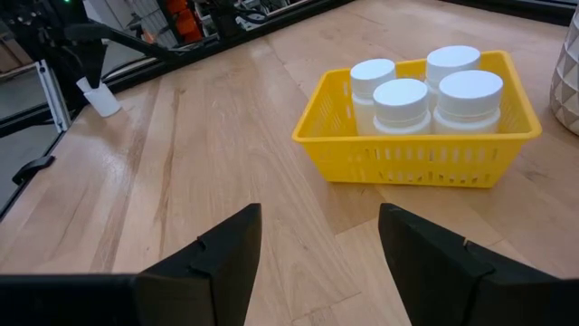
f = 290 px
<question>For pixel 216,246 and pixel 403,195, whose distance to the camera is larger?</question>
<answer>Pixel 403,195.</answer>
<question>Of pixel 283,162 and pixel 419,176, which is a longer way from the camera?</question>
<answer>Pixel 283,162.</answer>
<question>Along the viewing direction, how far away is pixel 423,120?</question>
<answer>About 200 mm.</answer>
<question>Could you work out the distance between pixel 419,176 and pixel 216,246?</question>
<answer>About 185 mm.</answer>
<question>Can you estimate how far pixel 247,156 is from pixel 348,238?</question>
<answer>About 158 mm.</answer>
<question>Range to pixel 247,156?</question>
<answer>About 326 mm.</answer>
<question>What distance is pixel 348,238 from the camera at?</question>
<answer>About 213 mm.</answer>
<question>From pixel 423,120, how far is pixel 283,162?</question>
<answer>About 143 mm.</answer>
